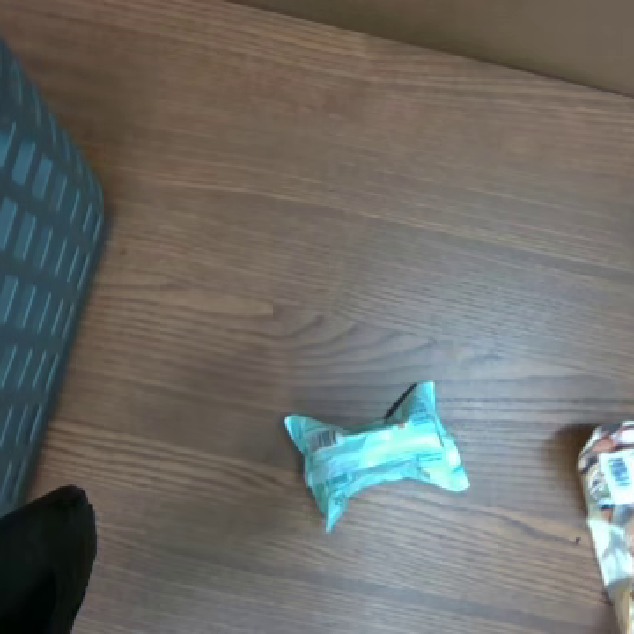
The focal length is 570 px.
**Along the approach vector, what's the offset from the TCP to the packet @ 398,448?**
~10.0 inches

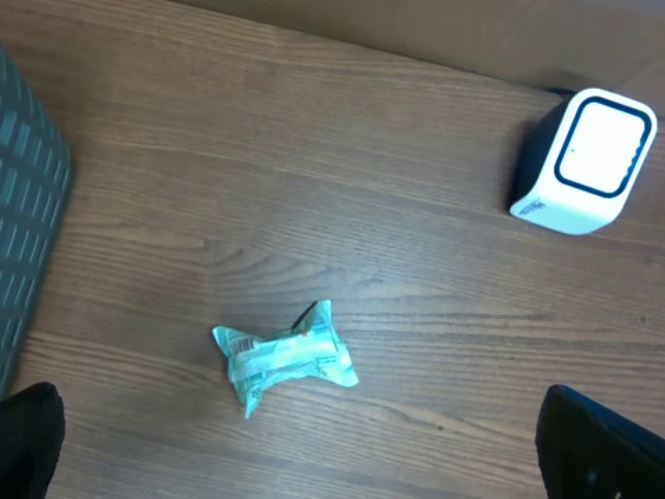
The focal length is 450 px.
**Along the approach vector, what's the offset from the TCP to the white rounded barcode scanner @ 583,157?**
~13.8 inches

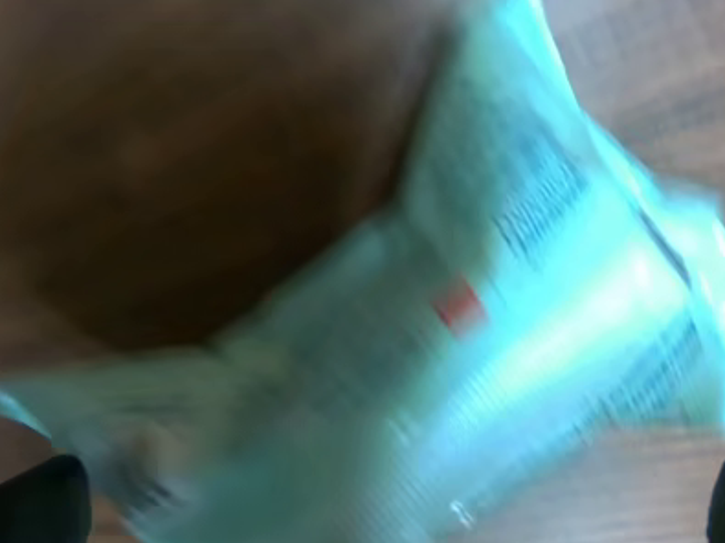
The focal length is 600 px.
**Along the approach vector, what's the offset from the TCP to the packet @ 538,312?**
~0.5 inches

